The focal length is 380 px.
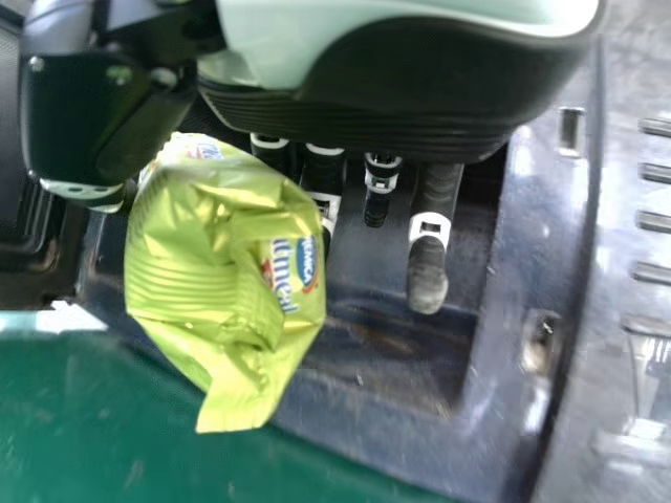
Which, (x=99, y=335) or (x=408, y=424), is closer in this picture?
(x=408, y=424)

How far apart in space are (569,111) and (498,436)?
0.14 m

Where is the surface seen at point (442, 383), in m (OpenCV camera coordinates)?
(0.041, 0.069, 0.158)

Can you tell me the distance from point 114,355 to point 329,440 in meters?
0.15

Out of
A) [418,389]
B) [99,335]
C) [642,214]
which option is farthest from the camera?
[99,335]

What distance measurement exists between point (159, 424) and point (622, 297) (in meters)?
0.20

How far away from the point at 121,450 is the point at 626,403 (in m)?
0.20

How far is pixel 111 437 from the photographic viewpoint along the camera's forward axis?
13.6 cm

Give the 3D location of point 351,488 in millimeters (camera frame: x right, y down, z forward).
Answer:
(1, 111, 139)

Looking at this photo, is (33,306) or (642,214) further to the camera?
(33,306)

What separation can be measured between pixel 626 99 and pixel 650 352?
0.319 feet

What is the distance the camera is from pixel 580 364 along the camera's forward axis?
11.2 centimetres

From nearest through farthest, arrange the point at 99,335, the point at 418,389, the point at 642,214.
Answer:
the point at 642,214 < the point at 418,389 < the point at 99,335

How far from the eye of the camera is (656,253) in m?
0.11

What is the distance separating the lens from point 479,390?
0.14 meters

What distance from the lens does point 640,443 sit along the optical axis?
9.4 cm

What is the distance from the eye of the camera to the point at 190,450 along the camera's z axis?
14.5cm

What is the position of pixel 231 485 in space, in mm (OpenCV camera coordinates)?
(-48, 105, 129)

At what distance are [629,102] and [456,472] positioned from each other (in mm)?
166

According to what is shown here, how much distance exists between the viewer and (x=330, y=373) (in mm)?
168

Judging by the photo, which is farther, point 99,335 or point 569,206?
point 99,335

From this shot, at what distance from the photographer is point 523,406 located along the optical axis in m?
0.13

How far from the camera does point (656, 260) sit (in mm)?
108
